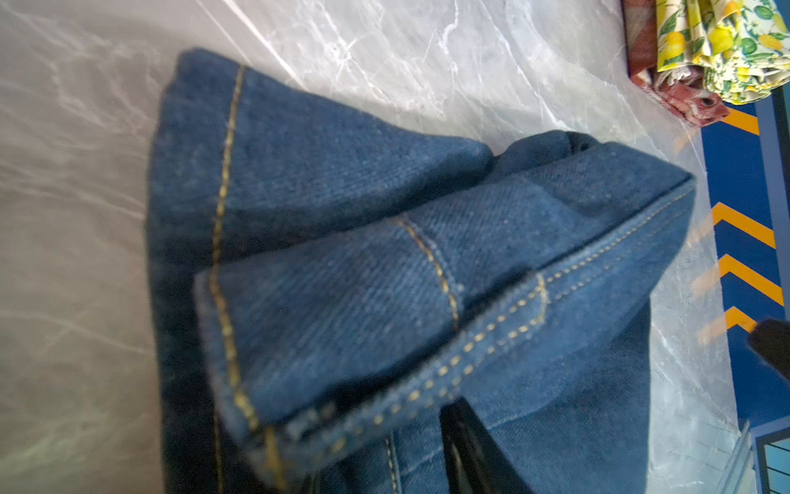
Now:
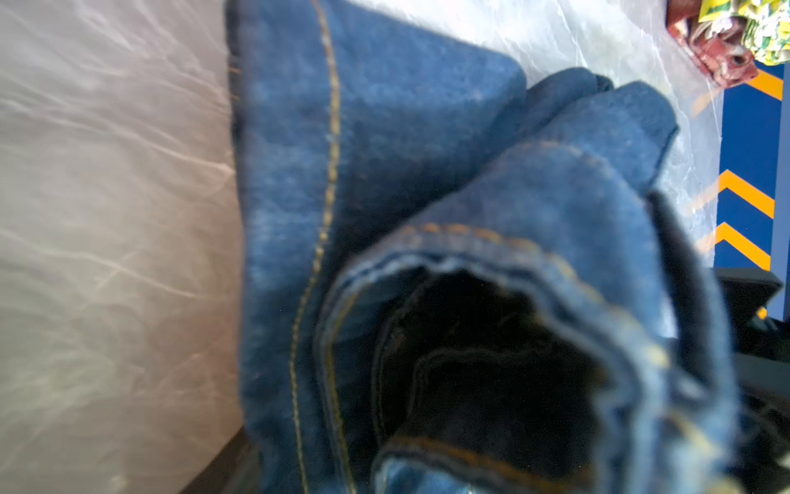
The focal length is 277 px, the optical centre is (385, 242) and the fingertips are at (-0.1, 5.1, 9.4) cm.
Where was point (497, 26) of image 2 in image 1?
[457, 86]
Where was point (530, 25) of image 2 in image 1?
[491, 84]
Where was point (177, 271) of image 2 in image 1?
[131, 327]
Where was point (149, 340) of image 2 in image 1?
[94, 400]
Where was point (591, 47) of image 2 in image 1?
[554, 99]
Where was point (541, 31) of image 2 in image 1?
[503, 88]
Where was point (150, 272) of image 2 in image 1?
[103, 329]
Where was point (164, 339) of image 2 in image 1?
[111, 398]
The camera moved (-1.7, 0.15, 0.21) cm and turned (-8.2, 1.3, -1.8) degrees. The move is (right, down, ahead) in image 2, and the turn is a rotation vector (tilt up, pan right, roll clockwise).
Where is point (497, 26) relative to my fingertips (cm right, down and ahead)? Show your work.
In image 1: (457, 86)
Lens distortion: small
Corrected for the turn = (457, 86) rotated by (8.2, -1.3, 1.8) degrees = (463, 33)
Disparity in x = 463 - 497 = -34 px
Pixels from centre = 463 - 385 = 78 px
Depth = (focal length * move right - pixels from centre * move ahead) / disparity = (277 * (-1.7) - 78 * 0.21) / (-34) = (-470.9 - 16.38) / (-34) = -487.28 / (-34) = 14.3 cm
Right of the camera: about 5.8 cm
Down from the camera: about -10.4 cm
Offset = (right, down, depth) - fingertips = (5.8, -10.4, 14.3) - (-0.1, 5.1, 9.4) = (5.9, -15.5, 4.9) cm
Between the fingers? no
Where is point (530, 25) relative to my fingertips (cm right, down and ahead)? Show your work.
In image 1: (491, 84)
Lens distortion: small
Corrected for the turn = (491, 84) rotated by (8.2, -1.3, 1.8) degrees = (500, 32)
Disparity in x = 500 - 530 = -30 px
Pixels from centre = 500 - 385 = 115 px
Depth = (focal length * move right - pixels from centre * move ahead) / disparity = (277 * (-1.7) - 115 * 0.21) / (-30) = (-470.9 - 24.15) / (-30) = -495.05 / (-30) = 16.5 cm
Right of the camera: about 8.7 cm
Down from the camera: about -12.1 cm
Offset = (right, down, depth) - fingertips = (8.7, -12.1, 16.5) - (-0.1, 5.1, 9.4) = (8.8, -17.2, 7.1) cm
Between the fingers? no
